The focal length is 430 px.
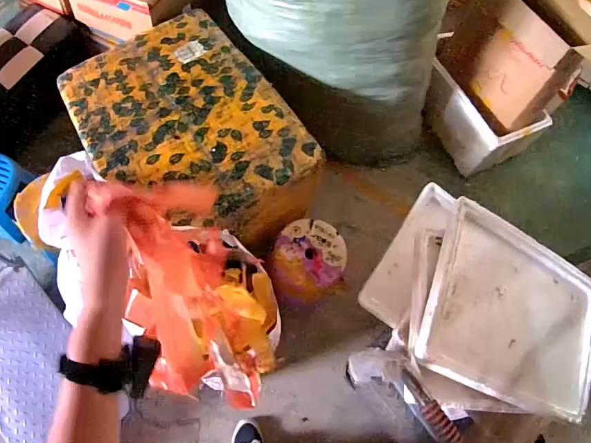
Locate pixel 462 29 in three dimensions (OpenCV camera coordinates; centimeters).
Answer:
(74.2, -85.8, 164.8)

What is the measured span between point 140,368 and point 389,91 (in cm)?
127.4

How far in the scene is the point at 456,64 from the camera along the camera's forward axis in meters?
1.736

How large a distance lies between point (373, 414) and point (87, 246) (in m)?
1.199

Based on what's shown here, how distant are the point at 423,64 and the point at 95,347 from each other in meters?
1.382

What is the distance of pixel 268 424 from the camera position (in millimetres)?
1399

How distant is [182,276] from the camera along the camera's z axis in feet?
1.675

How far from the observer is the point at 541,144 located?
6.350 feet

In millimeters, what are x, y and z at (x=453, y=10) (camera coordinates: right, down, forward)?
(716, -955, 1655)

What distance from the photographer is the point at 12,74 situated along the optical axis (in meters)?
1.329

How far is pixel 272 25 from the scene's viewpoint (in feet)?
3.977

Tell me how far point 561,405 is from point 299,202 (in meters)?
0.972

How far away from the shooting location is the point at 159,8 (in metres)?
1.275

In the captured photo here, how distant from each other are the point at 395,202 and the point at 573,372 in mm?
904

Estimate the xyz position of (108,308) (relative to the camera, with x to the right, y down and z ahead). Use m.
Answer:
(-0.182, 0.084, 0.381)

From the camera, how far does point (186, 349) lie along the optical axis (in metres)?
0.658

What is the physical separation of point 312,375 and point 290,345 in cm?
13.0

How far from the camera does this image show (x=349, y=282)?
53.87 inches
